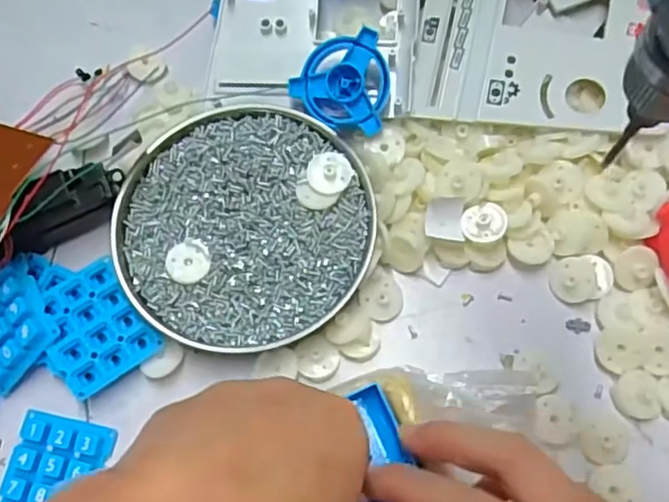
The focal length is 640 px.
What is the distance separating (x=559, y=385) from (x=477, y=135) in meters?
0.142

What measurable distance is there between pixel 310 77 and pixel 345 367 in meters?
0.157

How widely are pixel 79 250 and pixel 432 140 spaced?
0.211 meters

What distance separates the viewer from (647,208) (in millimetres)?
334

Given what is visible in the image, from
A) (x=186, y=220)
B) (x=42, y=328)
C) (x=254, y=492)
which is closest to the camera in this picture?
(x=254, y=492)

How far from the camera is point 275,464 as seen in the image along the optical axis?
7.07 inches

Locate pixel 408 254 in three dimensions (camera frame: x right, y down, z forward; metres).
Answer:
(0.039, 0.002, 0.337)

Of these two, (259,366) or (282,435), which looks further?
(259,366)

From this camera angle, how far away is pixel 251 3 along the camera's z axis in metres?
0.378

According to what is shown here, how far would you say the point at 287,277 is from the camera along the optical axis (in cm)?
33.4

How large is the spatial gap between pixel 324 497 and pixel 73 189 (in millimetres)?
226

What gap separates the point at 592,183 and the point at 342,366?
0.164 metres

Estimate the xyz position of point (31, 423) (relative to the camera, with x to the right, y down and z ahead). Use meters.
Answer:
(-0.154, 0.087, 0.323)

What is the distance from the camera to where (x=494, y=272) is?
0.340 m

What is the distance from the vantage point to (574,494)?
0.217m

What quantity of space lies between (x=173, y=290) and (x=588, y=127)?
23.9cm

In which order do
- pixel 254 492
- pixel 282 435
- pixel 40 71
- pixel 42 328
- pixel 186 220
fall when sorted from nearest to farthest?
pixel 254 492 < pixel 282 435 < pixel 42 328 < pixel 186 220 < pixel 40 71

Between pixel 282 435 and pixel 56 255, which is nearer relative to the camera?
pixel 282 435

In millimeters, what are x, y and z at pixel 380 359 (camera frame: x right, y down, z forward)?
(24, 56, 330)

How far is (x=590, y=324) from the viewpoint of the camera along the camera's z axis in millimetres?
326

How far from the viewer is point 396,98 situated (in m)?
0.355

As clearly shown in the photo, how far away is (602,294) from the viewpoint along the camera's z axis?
0.329 m

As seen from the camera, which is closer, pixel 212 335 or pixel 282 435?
pixel 282 435
